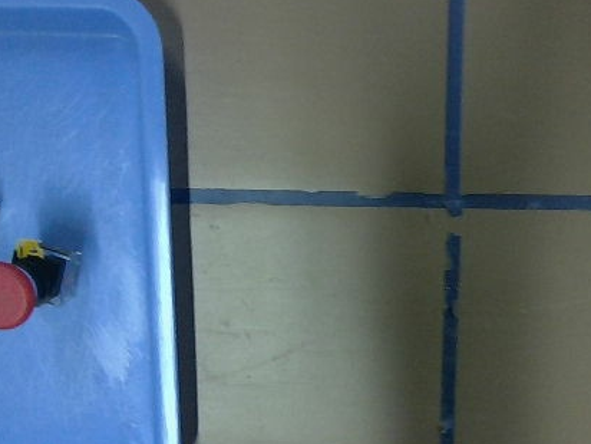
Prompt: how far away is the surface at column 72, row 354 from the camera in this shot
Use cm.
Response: ~46.2 cm

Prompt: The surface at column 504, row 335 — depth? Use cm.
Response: ~44.2 cm

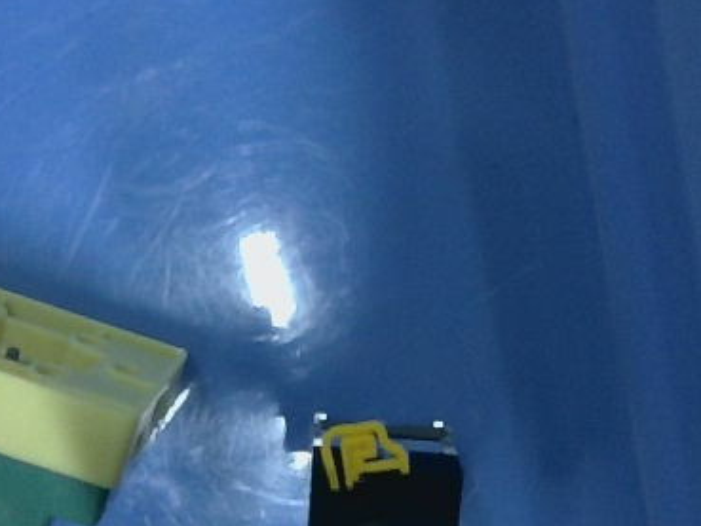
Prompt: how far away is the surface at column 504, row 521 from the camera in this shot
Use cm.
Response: ~20.2 cm

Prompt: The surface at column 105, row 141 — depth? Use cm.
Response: ~19.1 cm

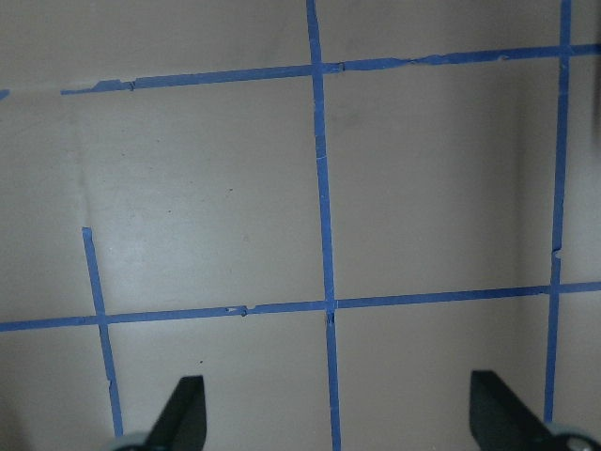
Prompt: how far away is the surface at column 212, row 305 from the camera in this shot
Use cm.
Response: ~46.7 cm

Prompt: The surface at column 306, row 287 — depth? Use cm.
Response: ~46.3 cm

